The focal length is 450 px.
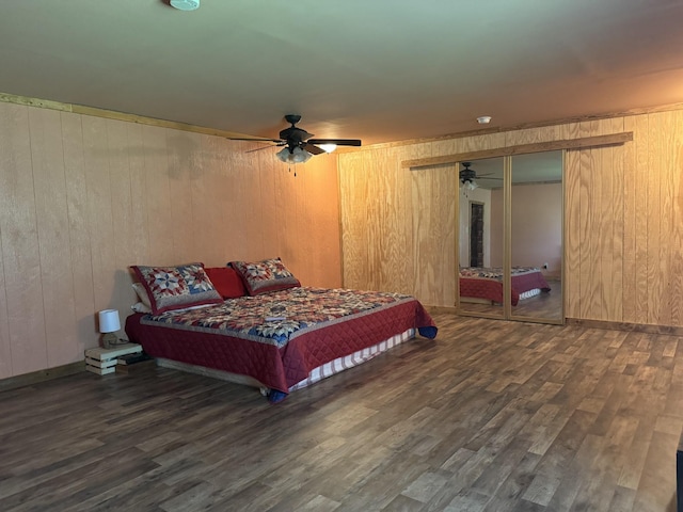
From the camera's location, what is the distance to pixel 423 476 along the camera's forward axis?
2.24 meters

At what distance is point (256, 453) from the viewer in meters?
2.50

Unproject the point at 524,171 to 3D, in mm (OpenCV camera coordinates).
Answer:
(2247, -1042, 5559)

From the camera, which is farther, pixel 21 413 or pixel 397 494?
pixel 21 413

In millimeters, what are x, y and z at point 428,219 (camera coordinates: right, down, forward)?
(1223, -518, 6367)

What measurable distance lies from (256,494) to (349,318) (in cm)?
200

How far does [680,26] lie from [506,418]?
260 centimetres

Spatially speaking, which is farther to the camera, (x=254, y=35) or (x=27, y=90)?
(x=27, y=90)

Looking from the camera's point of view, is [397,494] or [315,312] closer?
[397,494]

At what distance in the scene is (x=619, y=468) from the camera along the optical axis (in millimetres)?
2250

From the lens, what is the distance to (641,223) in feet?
16.1

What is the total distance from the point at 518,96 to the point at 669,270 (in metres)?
2.53

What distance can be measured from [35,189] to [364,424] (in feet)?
11.1

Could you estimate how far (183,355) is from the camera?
12.9 feet

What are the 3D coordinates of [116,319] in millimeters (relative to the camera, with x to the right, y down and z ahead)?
(-2066, 584, 4164)

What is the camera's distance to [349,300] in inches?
180

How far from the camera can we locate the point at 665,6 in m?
2.45

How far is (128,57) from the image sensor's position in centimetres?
298

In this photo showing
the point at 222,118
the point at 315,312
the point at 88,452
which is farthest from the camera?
the point at 222,118

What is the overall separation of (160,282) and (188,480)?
2468 mm

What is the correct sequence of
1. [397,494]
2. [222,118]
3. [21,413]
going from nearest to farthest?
[397,494] < [21,413] < [222,118]

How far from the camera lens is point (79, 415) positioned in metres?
3.11

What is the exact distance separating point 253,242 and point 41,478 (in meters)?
3.73
